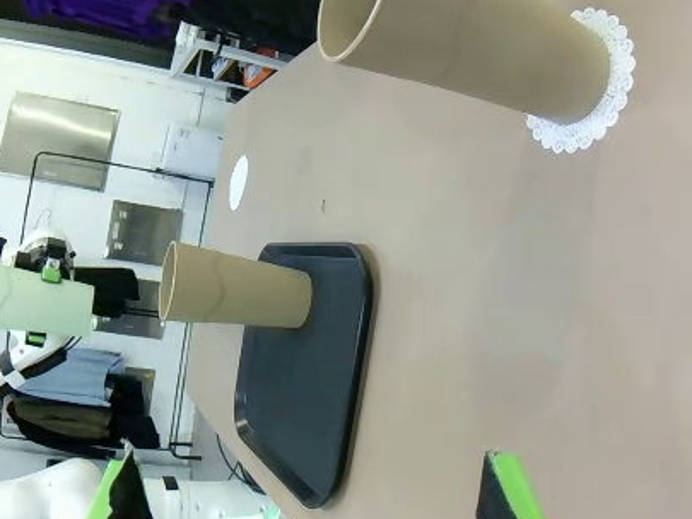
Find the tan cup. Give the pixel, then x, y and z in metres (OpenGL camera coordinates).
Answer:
(467, 19), at (0.060, 0.118, -0.286)

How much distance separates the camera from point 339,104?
0.71m

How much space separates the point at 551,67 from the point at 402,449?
30.9 centimetres

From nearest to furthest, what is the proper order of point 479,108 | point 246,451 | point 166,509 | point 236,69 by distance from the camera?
point 479,108 → point 246,451 → point 166,509 → point 236,69

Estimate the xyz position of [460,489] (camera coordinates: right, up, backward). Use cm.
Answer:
(8.0, -15.7, -40.3)

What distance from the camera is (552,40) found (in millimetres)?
312

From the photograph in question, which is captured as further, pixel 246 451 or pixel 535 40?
pixel 246 451

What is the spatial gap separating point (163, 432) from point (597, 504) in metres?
4.43

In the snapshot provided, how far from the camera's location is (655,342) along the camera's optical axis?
0.29m

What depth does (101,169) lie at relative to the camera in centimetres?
417.0

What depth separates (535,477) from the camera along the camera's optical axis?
343mm

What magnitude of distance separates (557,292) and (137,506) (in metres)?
0.29

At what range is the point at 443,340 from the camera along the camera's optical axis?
1.495 feet

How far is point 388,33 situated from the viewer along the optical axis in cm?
28.1

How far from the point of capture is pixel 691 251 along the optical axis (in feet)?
0.90

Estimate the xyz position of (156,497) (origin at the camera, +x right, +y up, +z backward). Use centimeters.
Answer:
(-32.8, -41.4, -99.1)

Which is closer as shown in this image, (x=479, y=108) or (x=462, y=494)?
(x=462, y=494)

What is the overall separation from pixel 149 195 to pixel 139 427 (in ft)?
5.52
